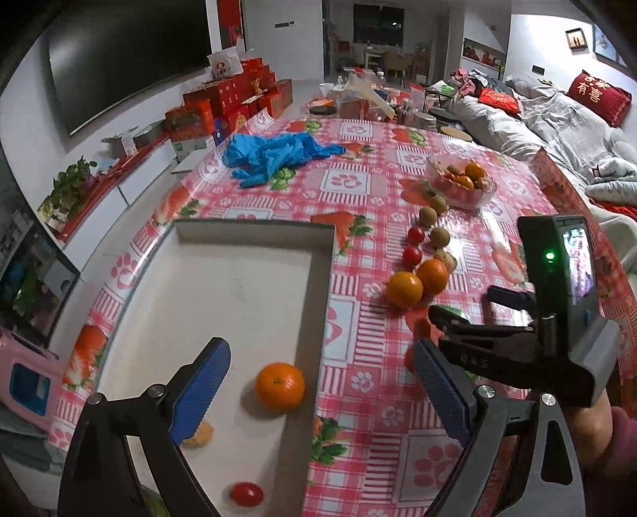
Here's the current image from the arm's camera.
Farther one, pixel (493, 277) or pixel (309, 166)?
(A) pixel (493, 277) (B) pixel (309, 166)
Answer: B
Farther one, pixel (226, 355) or the shallow grey-rimmed white tray at (318, 286)?
(A) the shallow grey-rimmed white tray at (318, 286) (B) pixel (226, 355)
Answer: A
Farther one, pixel (358, 105) or pixel (379, 475)?
(A) pixel (379, 475) (B) pixel (358, 105)
Answer: B
Farther one, pixel (202, 194) or pixel (221, 132)?
(A) pixel (221, 132) (B) pixel (202, 194)
Answer: A
Determine the distance from the shallow grey-rimmed white tray at (318, 286) to pixel (226, 355).
(A) 6 inches (B) 11 inches
Answer: A
If I drew a straight line from pixel (358, 105) to pixel (493, 277), how long would it be?
(A) 27 inches (B) 72 inches (C) 44 inches
Answer: A
Give the 3D distance separating pixel (379, 475) and pixel (221, 132).
(A) 169 inches (B) 345 inches (C) 83 inches (D) 41 inches
Answer: C
